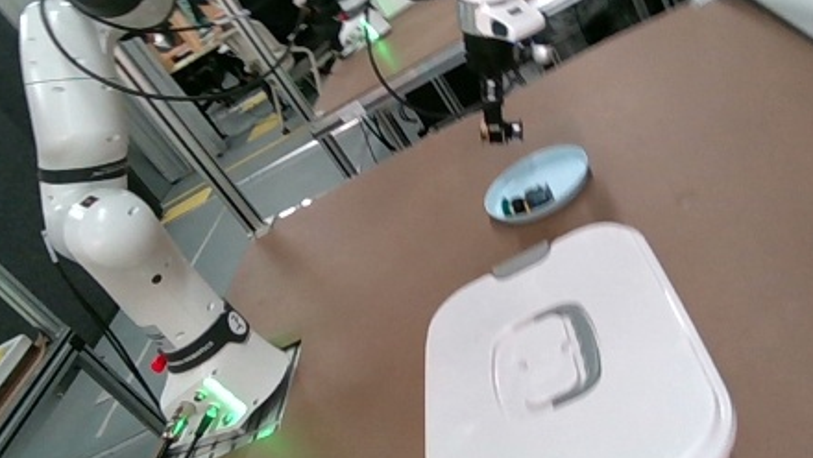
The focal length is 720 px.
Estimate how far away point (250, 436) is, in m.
1.02
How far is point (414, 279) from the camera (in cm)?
114.3
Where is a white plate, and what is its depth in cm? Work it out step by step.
Pixel: (560, 168)
Opposite edges: (486, 211), (587, 161)
Apparent span = sqrt((587 - 486)^2 + (211 - 161)^2) = 113 px
Real span ≈ 18.1 cm
Distance = focal length * real span / apparent span = 720 * 18.1 / 113 = 115.3 cm
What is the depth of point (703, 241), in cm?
87.2
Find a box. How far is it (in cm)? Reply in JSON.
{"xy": [575, 385], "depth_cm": 55.5}
